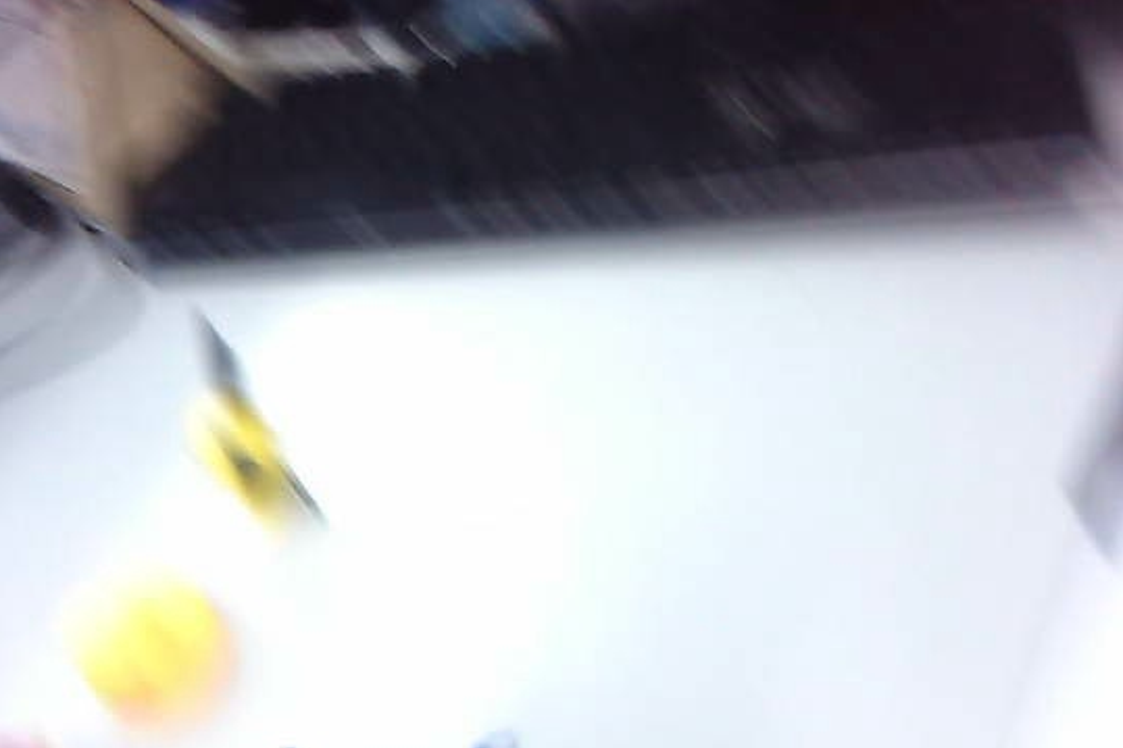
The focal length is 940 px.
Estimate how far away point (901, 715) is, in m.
0.257
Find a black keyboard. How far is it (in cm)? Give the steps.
Pixel: (678, 121)
Edge pixels: (170, 167), (1081, 88)
Span in pixels = √((1081 - 170)² + (167 - 88)²) = 914 px
Real span ≈ 43.4 cm
Distance from the camera = focal length × real span / span in pixels = 940 × 43.4 / 914 = 44.6 cm
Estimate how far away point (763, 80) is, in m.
0.423
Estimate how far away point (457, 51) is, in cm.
51.8
